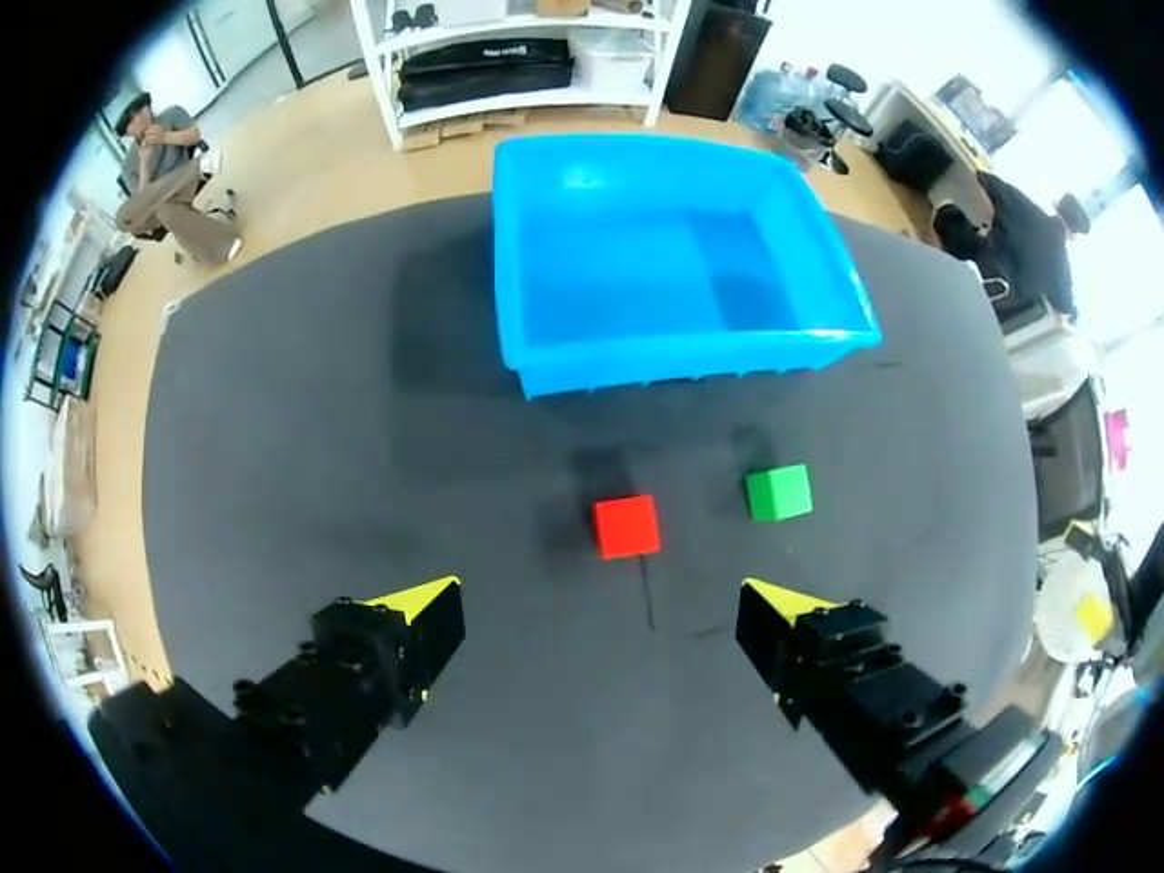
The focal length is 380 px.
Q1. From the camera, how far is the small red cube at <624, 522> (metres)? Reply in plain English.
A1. It's 0.191 m away.

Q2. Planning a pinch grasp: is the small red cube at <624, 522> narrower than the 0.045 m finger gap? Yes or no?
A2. yes

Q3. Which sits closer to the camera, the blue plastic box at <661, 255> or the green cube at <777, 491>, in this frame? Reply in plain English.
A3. The green cube is closer.

